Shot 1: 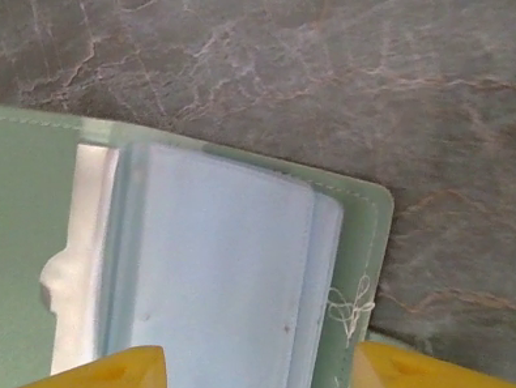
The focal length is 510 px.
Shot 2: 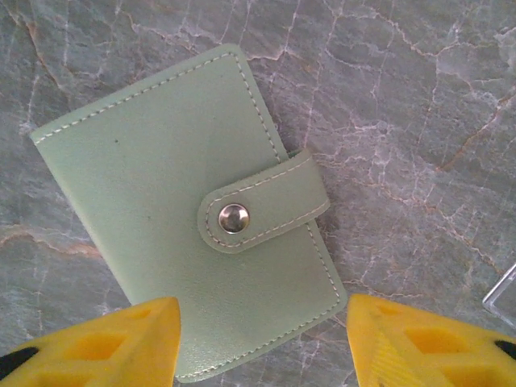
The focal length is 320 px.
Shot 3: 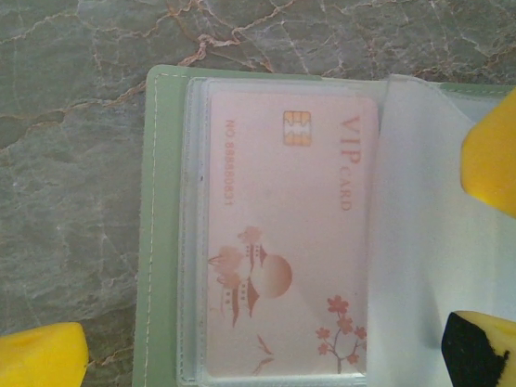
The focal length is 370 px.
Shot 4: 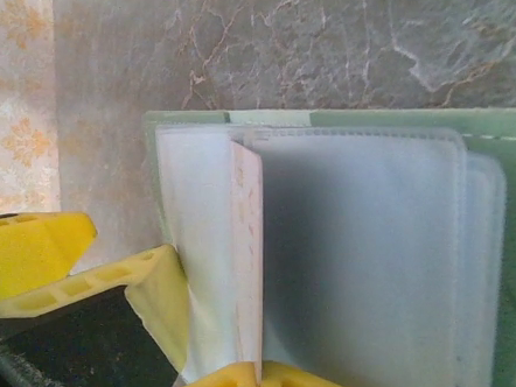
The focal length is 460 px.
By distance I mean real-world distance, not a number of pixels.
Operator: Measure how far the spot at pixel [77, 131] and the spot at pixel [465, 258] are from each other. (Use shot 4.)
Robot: About 397 mm.
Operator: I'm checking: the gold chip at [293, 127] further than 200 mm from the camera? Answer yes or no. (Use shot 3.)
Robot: No.
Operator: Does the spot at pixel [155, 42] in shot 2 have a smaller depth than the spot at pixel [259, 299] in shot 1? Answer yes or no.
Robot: Yes.
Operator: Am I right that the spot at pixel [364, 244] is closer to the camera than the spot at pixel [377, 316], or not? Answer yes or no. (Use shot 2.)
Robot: No.
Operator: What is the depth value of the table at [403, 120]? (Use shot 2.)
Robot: About 121 mm.
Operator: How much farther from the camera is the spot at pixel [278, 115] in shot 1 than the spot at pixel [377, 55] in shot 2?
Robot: 28 mm.
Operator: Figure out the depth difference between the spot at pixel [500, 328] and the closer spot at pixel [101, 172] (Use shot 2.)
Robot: About 36 mm.
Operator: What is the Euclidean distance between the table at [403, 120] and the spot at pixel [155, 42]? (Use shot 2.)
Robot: About 97 mm.
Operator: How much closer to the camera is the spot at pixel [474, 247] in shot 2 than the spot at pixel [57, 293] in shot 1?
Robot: 37 mm.
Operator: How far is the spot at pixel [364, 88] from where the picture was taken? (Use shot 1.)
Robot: About 133 mm.
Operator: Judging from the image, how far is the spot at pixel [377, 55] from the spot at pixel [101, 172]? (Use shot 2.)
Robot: About 106 mm.
